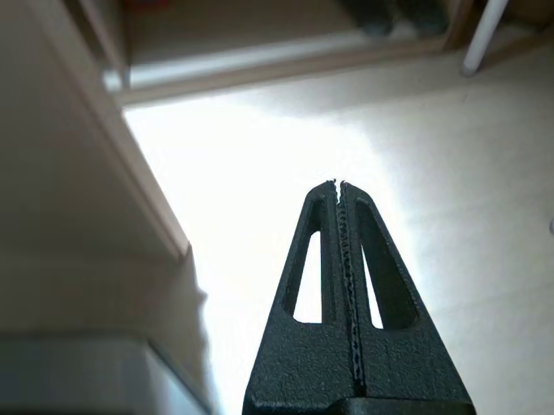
Q1. Is the point at (x=302, y=6) nearer to the camera than the point at (x=545, y=127), or the other way round? Return JSON.
A1. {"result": "point at (x=545, y=127)"}

Q2. How far from the camera would you say the point at (x=123, y=178) is? Use cm. Return JSON.
A2. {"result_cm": 60.2}

Q3. What's the depth to the point at (x=256, y=165)? Use cm. Return JSON.
A3. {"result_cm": 95.8}

Q4. dist the point at (x=123, y=178) to the point at (x=192, y=75)? Use cm. Return JSON.
A4. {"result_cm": 50.3}

Q5. what is distance of the point at (x=192, y=75) to the camera
Use cm. Return JSON.
A5. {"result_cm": 102.6}

Q6. The point at (x=247, y=264): more than 38 cm from the lens or not? Return JSON.
A6. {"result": true}

Q7. Could you check if the point at (x=429, y=161) is closer to the camera than 44 cm? Return JSON.
A7. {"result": false}

